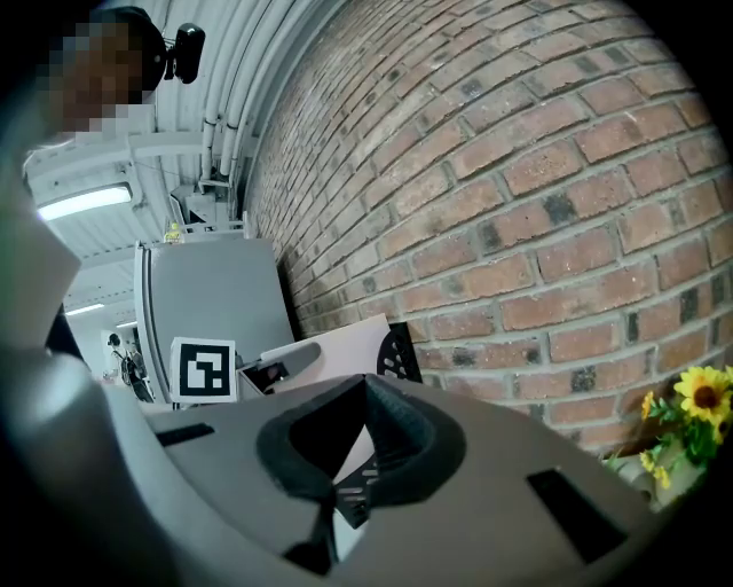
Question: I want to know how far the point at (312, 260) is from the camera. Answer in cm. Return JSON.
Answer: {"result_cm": 57.5}

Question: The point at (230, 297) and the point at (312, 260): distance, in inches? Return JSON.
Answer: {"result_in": 13.0}

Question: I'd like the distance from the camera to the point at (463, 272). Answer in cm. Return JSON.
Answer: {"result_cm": 24.4}

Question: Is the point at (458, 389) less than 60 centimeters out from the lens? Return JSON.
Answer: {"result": true}

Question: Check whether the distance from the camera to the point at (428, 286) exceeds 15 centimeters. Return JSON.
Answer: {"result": true}

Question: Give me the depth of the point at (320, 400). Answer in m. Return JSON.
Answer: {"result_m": 0.074}

